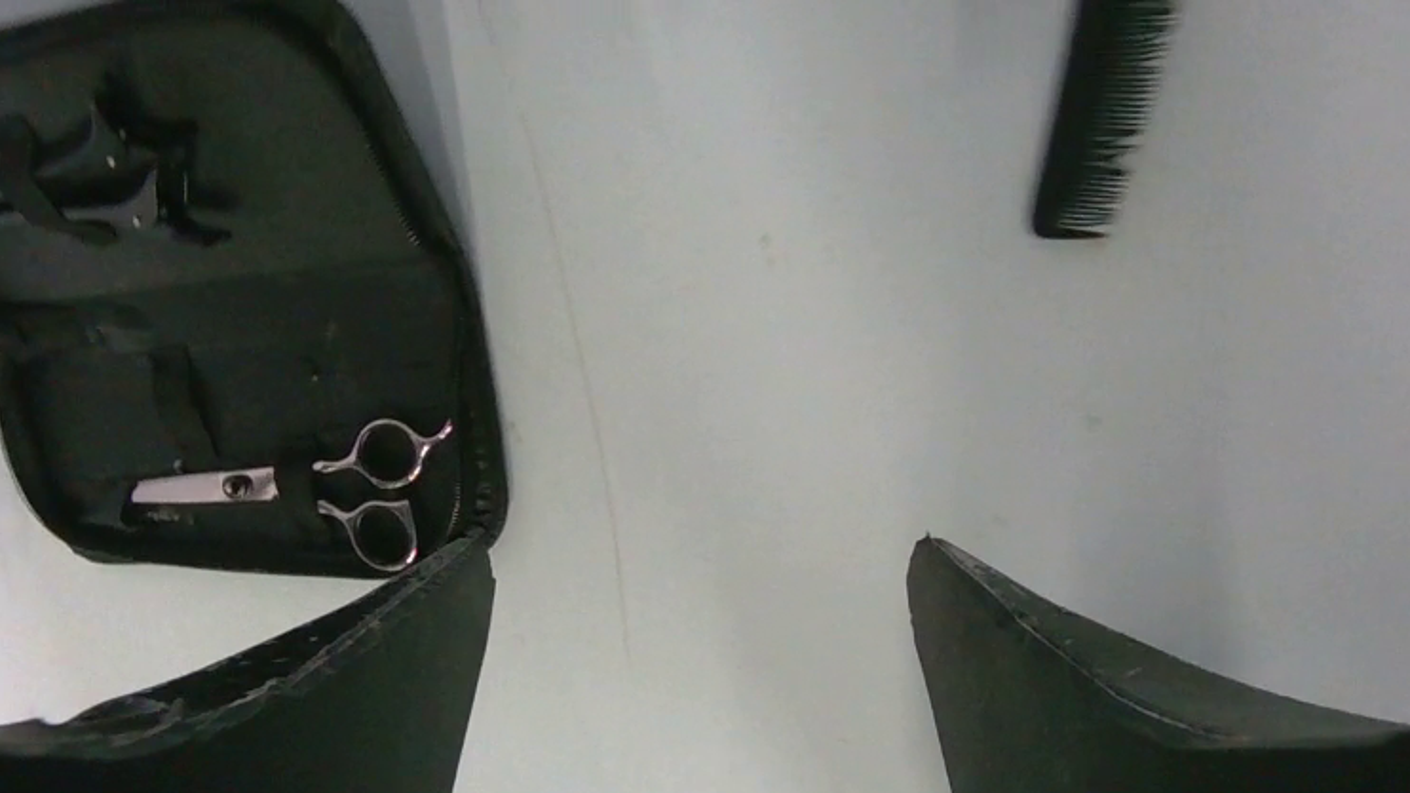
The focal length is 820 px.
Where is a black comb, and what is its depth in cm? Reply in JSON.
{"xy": [1108, 113], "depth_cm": 20.9}
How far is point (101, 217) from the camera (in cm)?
26.0
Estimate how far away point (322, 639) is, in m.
0.10
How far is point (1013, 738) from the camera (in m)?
0.10
